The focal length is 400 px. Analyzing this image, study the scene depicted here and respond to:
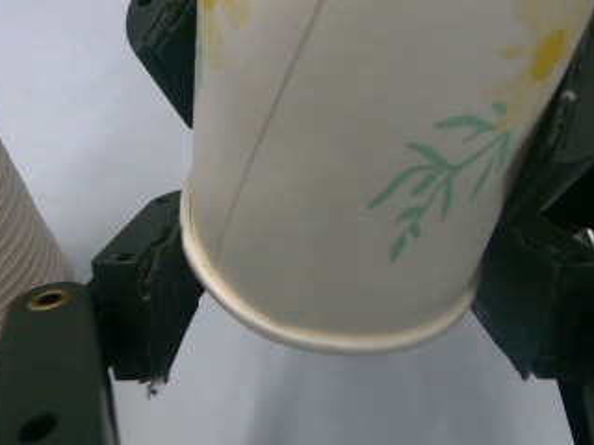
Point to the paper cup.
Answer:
[331, 186]

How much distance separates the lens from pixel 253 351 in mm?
171

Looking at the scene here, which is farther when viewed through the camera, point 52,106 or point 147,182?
point 52,106

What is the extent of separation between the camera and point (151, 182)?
22.3 cm

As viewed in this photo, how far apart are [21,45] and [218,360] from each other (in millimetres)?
273

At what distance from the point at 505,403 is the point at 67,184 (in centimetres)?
23.7

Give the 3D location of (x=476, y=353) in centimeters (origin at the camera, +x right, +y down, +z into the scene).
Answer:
(8.3, 6.1, 18.4)

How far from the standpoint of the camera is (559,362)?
7.2 centimetres

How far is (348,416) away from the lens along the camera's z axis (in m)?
0.16

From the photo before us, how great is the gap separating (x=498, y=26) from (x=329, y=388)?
151 millimetres

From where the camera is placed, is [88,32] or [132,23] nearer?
[132,23]

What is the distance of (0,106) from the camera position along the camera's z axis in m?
0.24

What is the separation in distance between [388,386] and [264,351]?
55 millimetres

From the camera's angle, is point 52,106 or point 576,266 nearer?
point 576,266

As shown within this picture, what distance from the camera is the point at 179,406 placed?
153 mm

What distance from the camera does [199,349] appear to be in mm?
169

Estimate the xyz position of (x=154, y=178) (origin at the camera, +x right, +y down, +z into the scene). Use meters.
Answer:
(-0.078, -0.024, 0.225)

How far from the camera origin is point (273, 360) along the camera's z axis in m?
0.17
